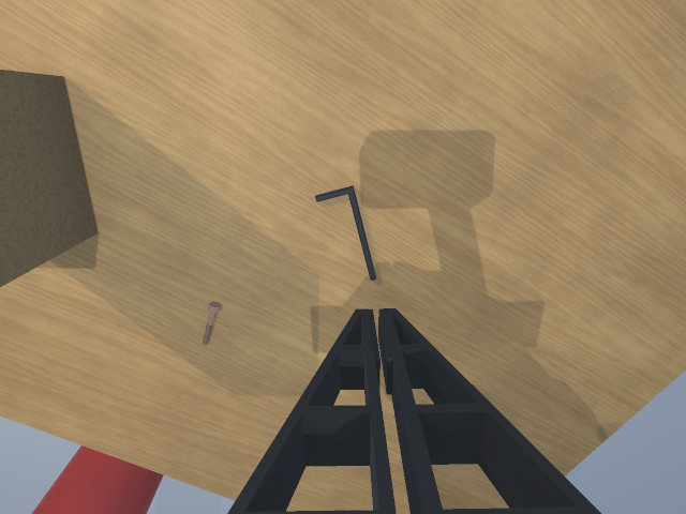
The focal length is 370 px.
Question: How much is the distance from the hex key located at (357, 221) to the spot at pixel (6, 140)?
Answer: Approximately 17.1 centimetres.

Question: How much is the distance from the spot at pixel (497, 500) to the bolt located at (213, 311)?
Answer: Approximately 30.1 centimetres.

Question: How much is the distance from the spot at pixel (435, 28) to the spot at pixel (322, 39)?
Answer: Approximately 5.9 centimetres.

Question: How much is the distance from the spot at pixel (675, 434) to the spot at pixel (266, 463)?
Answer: Approximately 159.4 centimetres.

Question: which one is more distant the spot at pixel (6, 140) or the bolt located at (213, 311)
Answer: The bolt located at (213, 311) is deeper.

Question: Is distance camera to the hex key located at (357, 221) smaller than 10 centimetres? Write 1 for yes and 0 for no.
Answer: 0

